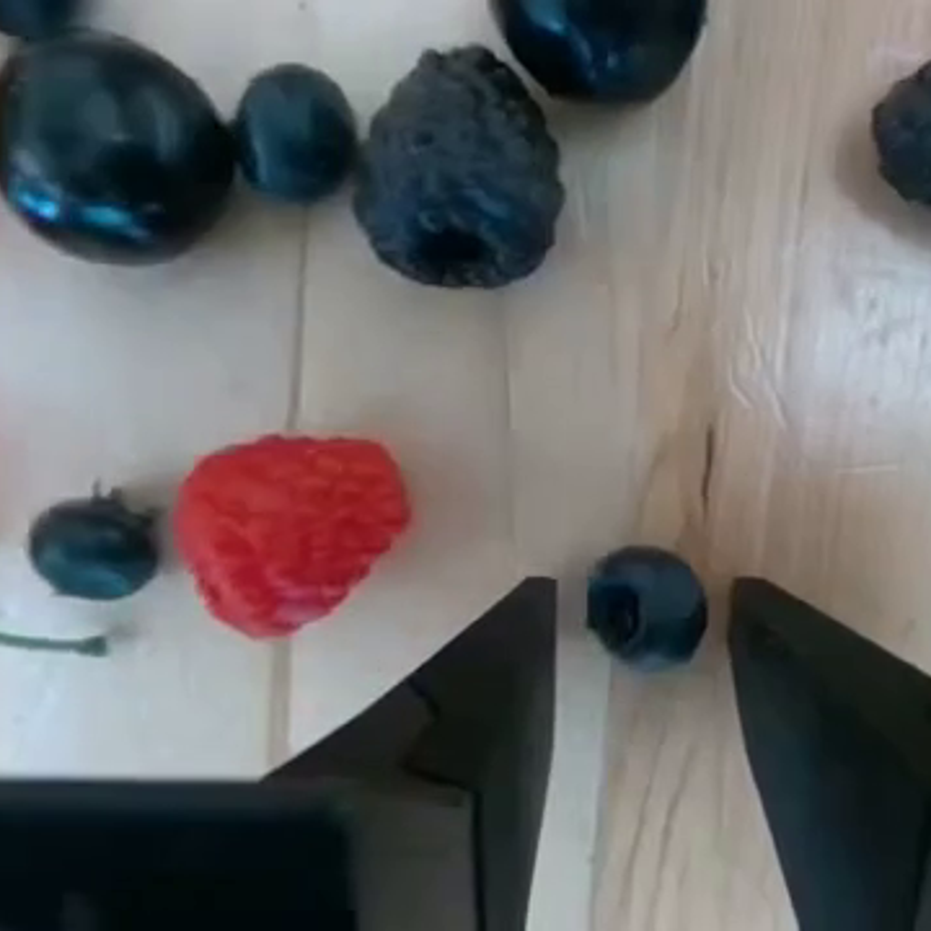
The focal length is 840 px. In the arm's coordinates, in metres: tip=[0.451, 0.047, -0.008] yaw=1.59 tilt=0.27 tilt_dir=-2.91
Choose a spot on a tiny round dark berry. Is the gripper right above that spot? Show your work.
Tiny round dark berry: at (647, 606)
Spot straight below the gripper: (649, 612)
Gap right in the image ~ -0.001 m
Gap up in the image ~ 0.004 m
Image right, in the arm's axes = (cos(yaw), sin(yaw)) = (cos(1.59), sin(1.59)) = (-0.019, 1.000)
Image up, in the arm's axes = (-sin(yaw), cos(yaw)) = (-1.000, -0.019)
Move = gap right * image right + gap up * image up = -0.001 * (-0.019, 1.000) + 0.004 * (-1.000, -0.019) = (-0.004, -0.001) m
New position = tip + move = (0.451, 0.047) + (-0.004, -0.001) = (0.447, 0.046) m
Distance to move = sqrt((-0.004)**2 + (-0.001)**2) = 0.004 m
Lined up (within 0.02 m)? 0.004 < 0.02, so yes
